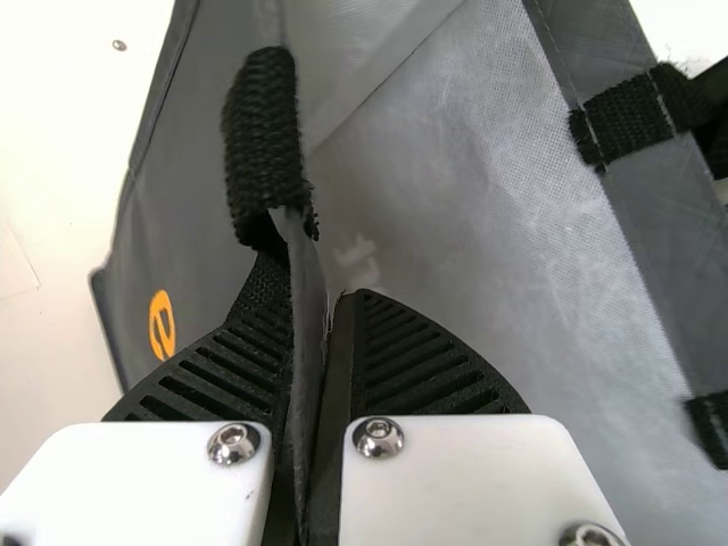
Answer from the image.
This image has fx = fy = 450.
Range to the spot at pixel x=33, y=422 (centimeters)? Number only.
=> 36.4
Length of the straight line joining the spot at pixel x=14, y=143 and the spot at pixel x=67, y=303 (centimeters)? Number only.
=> 17.0
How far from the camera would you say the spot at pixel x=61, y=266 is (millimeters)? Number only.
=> 414
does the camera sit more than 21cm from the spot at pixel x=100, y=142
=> Yes.
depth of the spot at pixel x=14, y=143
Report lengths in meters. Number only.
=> 0.431
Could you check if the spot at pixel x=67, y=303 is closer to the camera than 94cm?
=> Yes.
